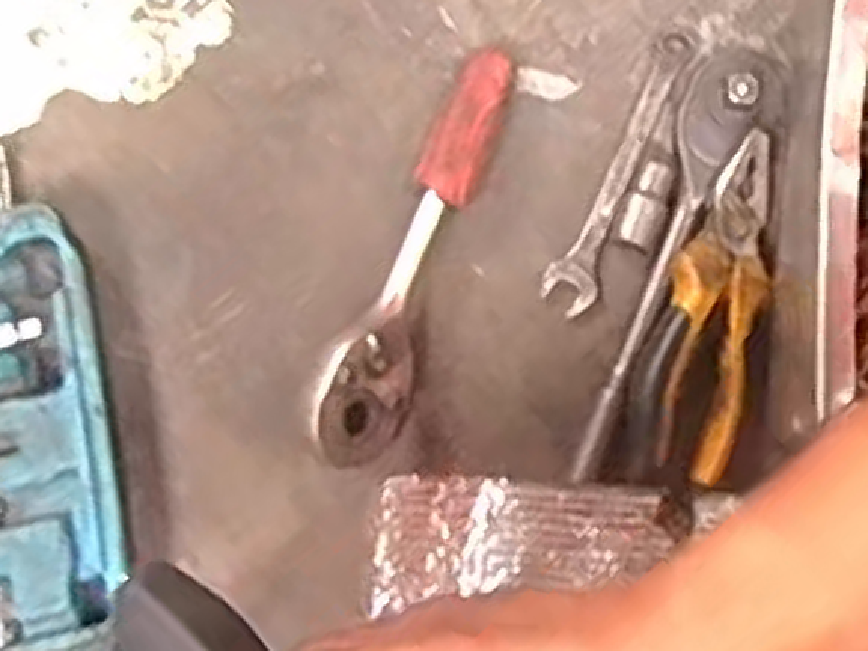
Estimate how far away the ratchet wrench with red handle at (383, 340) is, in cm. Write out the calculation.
Edges: (491, 46), (335, 465)
True span across the line of sight ≈ 20.1 cm
Span in pixels = √((491 - 335)² + (465 - 46)²) = 447 px
Focal length ≈ 1210 px
Distance from the camera = focal length · true span / span in pixels = 1210 · 20.1 / 447 = 54.4 cm
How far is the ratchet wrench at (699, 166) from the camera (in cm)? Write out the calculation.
Edges: (765, 60), (568, 476)
True span across the line of sight ≈ 20.8 cm
Span in pixels = √((765 - 568)² + (476 - 60)²) = 460 px
Distance from the camera = focal length · true span / span in pixels = 1210 · 20.8 / 460 = 54.7 cm
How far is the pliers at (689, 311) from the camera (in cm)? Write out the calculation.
Edges: (766, 131), (691, 481)
True span across the line of sight ≈ 15.7 cm
Span in pixels = √((766 - 691)² + (481 - 131)²) = 358 px
Distance from the camera = focal length · true span / span in pixels = 1210 · 15.7 / 358 = 53.1 cm
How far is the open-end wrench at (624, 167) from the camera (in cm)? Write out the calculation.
Edges: (697, 48), (566, 318)
True span across the line of sight ≈ 14.1 cm
Span in pixels = √((697 - 566)² + (318 - 48)²) = 300 px
Distance from the camera = focal length · true span / span in pixels = 1210 · 14.1 / 300 = 56.9 cm
